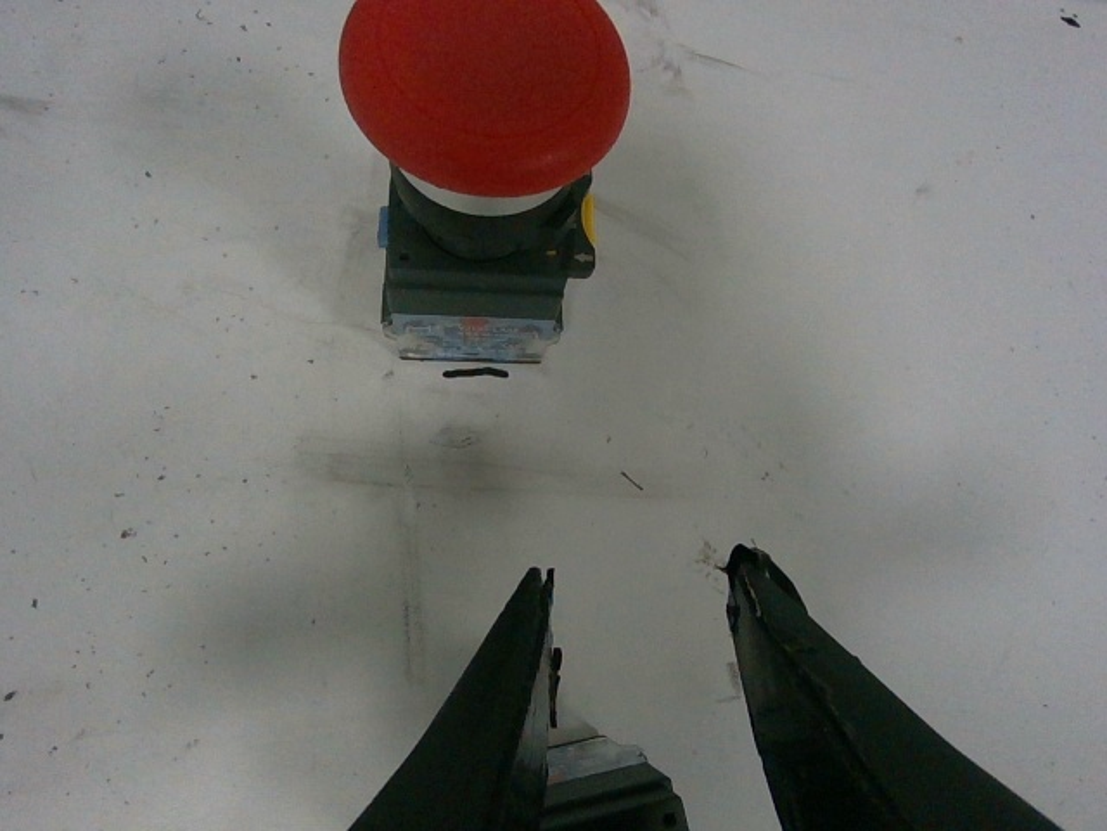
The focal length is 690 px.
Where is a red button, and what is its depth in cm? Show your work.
Position in the image: (490, 96)
Edge pixels: (346, 98), (628, 98)
Size in pixels = 628 − 346 = 282 px
Real size ≈ 3.7 cm
Depth = focal length × real size ÷ size in pixels = 690 × 3.7 ÷ 282 = 9.1 cm
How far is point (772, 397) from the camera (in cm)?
16.7
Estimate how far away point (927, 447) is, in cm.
17.0
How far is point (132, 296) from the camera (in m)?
0.150
